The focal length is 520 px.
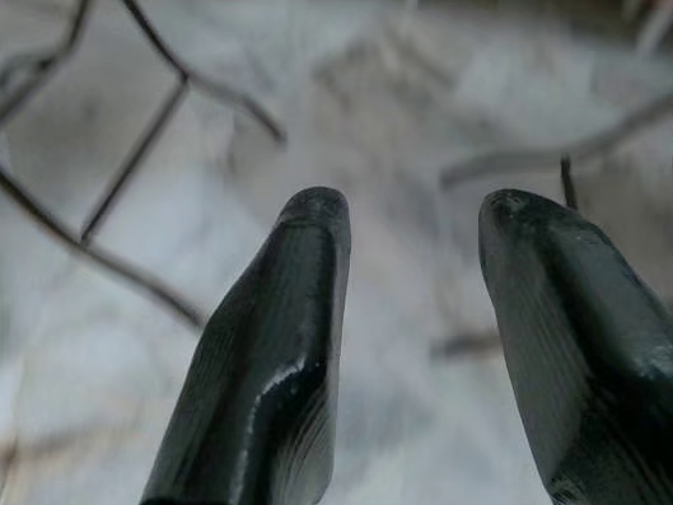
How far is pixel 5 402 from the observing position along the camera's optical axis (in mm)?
753

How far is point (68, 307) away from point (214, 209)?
0.31m

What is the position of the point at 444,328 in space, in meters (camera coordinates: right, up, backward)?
(0.191, -0.133, -0.910)

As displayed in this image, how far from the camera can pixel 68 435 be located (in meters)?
0.73

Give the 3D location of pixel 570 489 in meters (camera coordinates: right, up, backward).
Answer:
(0.031, -0.032, -0.069)

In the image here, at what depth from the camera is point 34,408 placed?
2.468 feet

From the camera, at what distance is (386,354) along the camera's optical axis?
2.850 feet

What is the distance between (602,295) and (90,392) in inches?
33.24

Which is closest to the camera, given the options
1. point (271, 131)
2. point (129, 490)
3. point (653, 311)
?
point (653, 311)

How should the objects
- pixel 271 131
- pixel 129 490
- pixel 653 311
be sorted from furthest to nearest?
1. pixel 271 131
2. pixel 129 490
3. pixel 653 311

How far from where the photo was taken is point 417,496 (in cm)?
74.1

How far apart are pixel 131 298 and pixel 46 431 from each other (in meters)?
0.23

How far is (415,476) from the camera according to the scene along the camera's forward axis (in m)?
0.76

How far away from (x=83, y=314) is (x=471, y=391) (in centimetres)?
65.5

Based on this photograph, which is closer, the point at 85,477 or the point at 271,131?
the point at 85,477

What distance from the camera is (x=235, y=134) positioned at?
114.5cm

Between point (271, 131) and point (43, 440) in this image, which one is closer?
point (43, 440)

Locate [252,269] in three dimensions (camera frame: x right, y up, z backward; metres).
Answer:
(-0.012, -0.002, -0.072)

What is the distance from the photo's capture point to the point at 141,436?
745 mm

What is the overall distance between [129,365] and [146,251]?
215 mm

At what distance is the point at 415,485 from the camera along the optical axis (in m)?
0.75

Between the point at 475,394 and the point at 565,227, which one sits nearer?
the point at 565,227

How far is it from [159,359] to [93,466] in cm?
17.1
